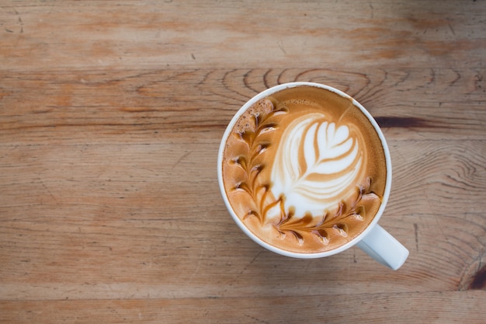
how wide the coffee cup @ x=309, y=174 is?
[A] 21.0 cm
[B] 46.0 cm
[C] 100.7 cm
[D] 9.6 cm
Answer:
D
In the real world, how long is the white ceramic cup @ x=368, y=236?
[A] 12.4 cm
[B] 21.2 cm
Answer:
A
How wide must the gripper open to fit around the white ceramic cup @ x=368, y=236?
[A] 18.4 cm
[B] 8.6 cm
Answer:
B
Estimate depth: the white ceramic cup @ x=368, y=236.
[A] 38.2 cm
[B] 25.8 cm
[C] 56.5 cm
[D] 83.6 cm
Answer:
A
